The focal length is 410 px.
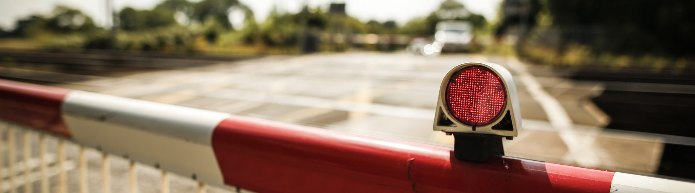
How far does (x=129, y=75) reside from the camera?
36.1 ft

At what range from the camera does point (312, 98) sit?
7656mm

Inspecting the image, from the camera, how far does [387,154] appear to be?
38.0 inches

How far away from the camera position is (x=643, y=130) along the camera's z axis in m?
5.08

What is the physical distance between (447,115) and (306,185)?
431 mm

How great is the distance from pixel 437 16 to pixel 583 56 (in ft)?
198

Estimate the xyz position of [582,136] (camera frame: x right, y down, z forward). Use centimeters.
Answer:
(269, 46, 473)

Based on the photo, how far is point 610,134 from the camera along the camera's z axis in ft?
15.9

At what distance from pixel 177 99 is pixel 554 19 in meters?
24.2

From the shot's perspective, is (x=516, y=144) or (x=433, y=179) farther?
(x=516, y=144)

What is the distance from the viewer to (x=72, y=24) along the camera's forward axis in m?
41.2

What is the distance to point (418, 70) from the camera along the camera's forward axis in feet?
44.3

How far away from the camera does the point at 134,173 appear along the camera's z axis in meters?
1.54

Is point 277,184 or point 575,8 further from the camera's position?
point 575,8

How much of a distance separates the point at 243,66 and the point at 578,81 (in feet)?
33.2

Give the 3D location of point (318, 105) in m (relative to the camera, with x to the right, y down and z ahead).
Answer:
(-0.48, 0.14, 6.91)

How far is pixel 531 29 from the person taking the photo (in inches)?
1288

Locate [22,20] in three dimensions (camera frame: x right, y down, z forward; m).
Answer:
(-30.36, -7.11, 38.53)

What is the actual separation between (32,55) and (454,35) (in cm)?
2361

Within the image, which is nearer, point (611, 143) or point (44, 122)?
point (44, 122)

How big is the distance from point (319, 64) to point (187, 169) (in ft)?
48.1

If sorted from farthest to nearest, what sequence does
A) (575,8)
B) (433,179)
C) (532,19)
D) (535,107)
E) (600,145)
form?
(532,19), (575,8), (535,107), (600,145), (433,179)

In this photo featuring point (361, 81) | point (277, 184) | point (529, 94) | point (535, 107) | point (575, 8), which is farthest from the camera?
point (575, 8)
